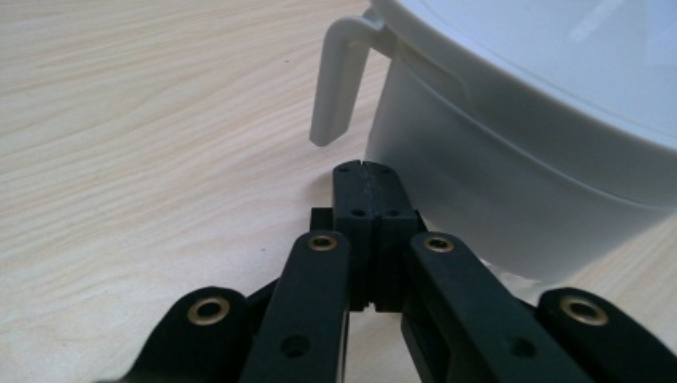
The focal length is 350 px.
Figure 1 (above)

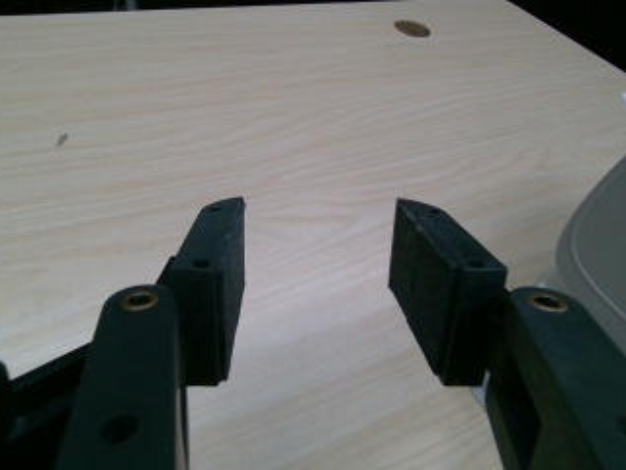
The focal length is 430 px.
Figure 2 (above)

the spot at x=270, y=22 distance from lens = 50.9 centimetres.
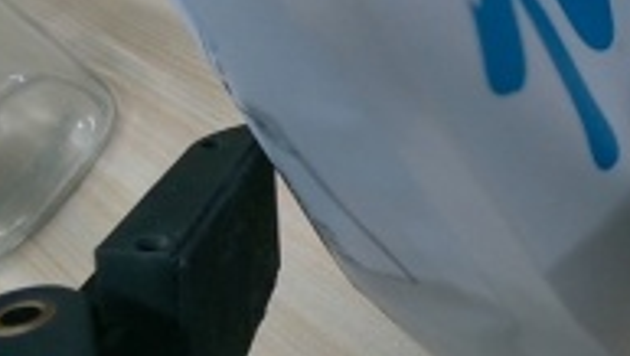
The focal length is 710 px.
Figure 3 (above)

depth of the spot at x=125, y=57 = 26.2 centimetres.
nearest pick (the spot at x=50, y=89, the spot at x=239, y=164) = The spot at x=239, y=164.
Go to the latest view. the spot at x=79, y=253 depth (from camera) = 21.9 centimetres.
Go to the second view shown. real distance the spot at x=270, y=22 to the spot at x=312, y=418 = 45.7 centimetres.
